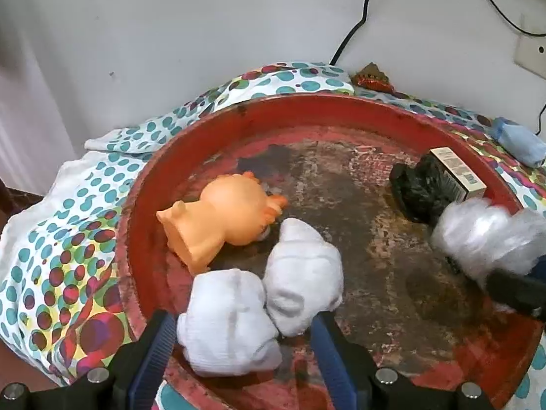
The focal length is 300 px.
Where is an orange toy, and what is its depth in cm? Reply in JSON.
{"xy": [231, 211], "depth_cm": 19.0}
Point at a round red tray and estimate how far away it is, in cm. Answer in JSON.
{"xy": [325, 150], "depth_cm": 28.9}
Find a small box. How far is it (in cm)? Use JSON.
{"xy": [462, 184], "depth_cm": 20.9}
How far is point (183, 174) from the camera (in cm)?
26.6
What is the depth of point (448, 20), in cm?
27.3
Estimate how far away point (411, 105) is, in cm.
35.8
